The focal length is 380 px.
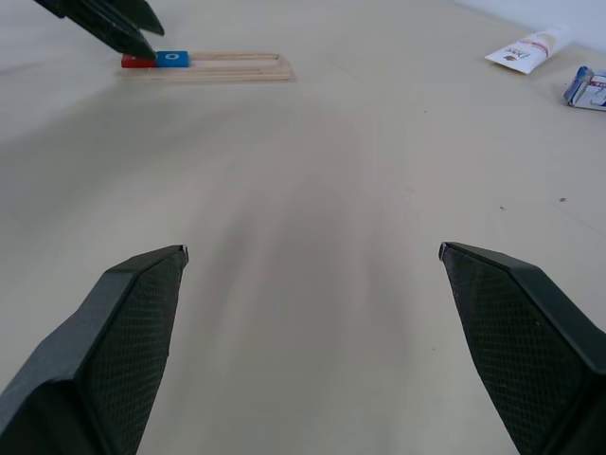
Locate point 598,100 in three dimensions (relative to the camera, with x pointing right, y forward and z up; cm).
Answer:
(30.7, 37.6, 12.8)

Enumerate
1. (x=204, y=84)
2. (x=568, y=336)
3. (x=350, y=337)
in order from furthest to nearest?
(x=204, y=84) → (x=350, y=337) → (x=568, y=336)

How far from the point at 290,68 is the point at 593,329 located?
38.5cm

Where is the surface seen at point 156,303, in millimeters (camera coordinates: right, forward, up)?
(-30, 80, -17)

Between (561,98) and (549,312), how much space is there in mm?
441

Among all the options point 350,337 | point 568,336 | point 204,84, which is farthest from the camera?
point 204,84

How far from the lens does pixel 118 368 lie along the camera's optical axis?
6.3 centimetres

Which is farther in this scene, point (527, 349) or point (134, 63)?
point (134, 63)

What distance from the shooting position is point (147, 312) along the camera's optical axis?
0.075 meters

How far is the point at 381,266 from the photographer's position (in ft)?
0.693

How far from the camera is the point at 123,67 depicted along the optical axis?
369 millimetres

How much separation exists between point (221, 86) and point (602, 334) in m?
0.354

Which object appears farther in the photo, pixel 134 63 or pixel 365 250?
pixel 134 63

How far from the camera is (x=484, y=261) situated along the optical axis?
0.269 ft

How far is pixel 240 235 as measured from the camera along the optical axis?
0.732 feet

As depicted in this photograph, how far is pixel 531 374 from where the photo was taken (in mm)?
65

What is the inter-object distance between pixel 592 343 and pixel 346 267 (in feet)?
0.505

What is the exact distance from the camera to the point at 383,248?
0.728ft

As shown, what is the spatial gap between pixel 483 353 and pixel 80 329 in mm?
79

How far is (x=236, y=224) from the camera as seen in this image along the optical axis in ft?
0.755

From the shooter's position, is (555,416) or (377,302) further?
(377,302)

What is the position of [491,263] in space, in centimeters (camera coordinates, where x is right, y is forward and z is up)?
(4.2, 8.0, -0.8)

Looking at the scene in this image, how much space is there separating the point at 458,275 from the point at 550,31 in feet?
1.914
